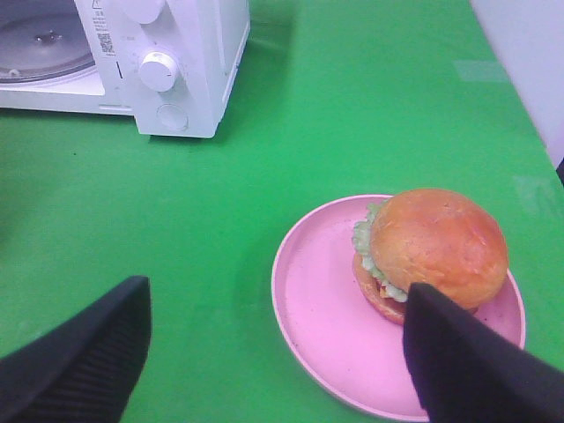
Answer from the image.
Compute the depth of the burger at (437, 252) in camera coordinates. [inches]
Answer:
12.5 inches
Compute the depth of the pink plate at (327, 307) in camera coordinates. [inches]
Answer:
15.0 inches
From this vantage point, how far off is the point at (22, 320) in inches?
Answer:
15.0 inches
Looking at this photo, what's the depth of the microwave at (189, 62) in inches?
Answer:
17.8 inches
